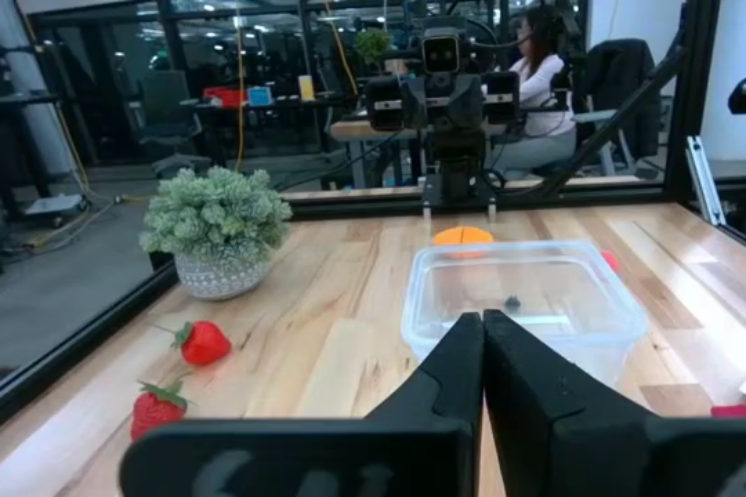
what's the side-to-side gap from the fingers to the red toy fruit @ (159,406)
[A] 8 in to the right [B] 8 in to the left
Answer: B
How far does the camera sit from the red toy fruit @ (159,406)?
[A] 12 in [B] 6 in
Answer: A
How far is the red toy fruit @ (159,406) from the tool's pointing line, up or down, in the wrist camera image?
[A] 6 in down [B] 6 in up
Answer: A
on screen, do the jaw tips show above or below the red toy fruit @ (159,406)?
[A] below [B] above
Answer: B
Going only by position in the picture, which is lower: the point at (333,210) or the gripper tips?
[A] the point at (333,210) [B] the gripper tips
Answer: B
